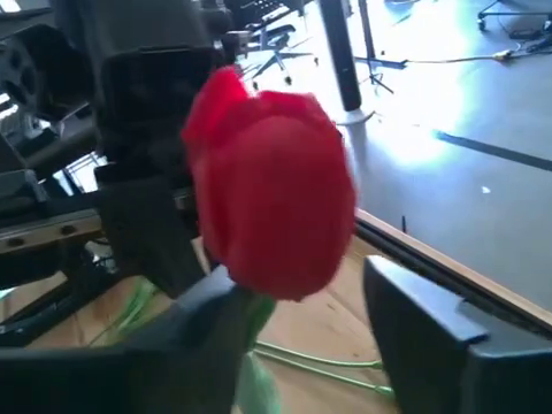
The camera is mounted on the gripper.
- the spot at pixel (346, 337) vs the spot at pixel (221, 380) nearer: The spot at pixel (221, 380).
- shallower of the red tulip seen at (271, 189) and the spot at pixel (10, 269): The red tulip seen at (271, 189).
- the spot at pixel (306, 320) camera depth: 18.6in.
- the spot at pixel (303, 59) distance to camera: 143.0in.
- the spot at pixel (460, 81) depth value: 100.2in.
